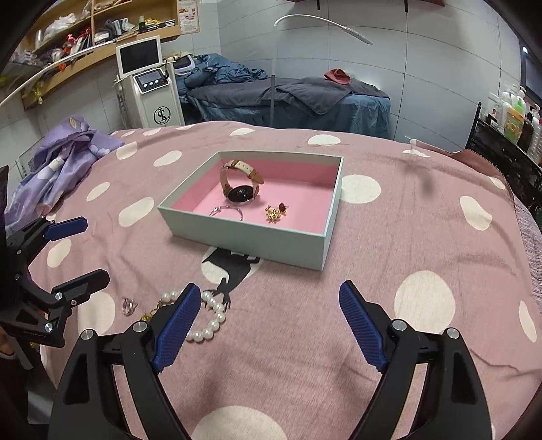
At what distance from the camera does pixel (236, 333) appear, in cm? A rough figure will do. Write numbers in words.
Sixteen centimetres.
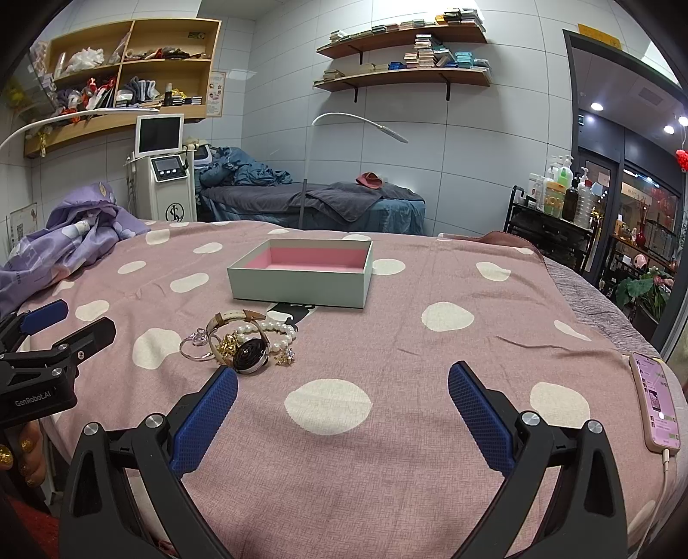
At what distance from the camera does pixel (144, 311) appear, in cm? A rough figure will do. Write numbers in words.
Thirty centimetres.
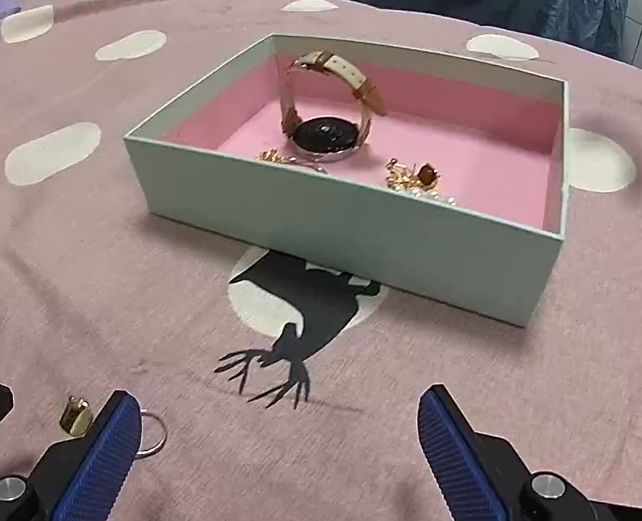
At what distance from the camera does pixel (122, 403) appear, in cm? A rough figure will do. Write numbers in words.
Ten centimetres.
